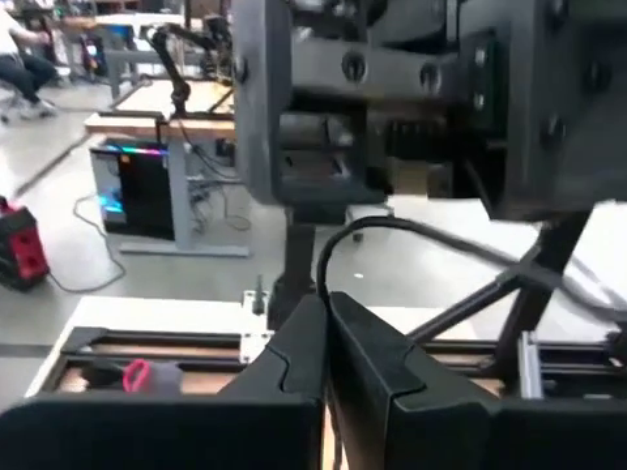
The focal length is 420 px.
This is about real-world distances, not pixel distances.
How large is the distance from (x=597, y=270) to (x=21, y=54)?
4960 millimetres

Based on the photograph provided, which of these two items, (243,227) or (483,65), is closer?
(483,65)

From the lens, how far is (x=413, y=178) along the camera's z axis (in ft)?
0.36

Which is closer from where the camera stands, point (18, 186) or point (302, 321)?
point (302, 321)

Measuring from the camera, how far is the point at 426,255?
99.74 inches

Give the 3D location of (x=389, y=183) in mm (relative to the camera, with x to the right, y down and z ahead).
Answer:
(19, -13, 106)

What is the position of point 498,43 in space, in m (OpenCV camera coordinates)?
(0.042, -0.044, 0.100)

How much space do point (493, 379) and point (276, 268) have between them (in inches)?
63.69

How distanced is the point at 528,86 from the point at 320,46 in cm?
4.7

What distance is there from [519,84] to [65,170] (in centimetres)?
362.9

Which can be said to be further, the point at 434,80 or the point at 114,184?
the point at 114,184

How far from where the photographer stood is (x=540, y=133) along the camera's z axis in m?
0.10

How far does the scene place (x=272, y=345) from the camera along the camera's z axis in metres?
0.07

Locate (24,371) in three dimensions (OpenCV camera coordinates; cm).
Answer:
(-109.6, 51.8, 150.9)

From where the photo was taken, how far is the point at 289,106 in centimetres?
8.1

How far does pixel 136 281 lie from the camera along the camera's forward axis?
2.05 meters

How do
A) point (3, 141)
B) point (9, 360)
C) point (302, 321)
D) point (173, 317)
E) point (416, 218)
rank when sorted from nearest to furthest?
point (302, 321) < point (173, 317) < point (9, 360) < point (416, 218) < point (3, 141)

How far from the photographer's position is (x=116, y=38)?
408.3 cm

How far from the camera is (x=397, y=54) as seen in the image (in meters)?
0.09

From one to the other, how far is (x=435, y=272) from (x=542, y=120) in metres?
2.39

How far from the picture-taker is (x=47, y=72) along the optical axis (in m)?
3.97

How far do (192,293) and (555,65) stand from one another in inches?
81.31

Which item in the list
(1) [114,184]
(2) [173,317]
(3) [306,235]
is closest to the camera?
(3) [306,235]
